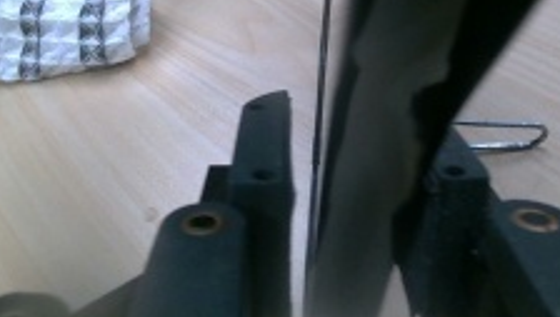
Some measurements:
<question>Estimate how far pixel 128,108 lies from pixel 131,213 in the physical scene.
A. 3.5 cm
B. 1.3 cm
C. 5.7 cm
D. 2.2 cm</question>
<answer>C.</answer>
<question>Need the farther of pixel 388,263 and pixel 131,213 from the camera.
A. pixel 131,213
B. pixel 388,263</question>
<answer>A.</answer>
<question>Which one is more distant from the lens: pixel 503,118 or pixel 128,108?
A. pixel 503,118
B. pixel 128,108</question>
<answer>B.</answer>
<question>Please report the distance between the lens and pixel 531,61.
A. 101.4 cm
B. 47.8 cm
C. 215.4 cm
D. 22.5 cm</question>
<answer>D.</answer>
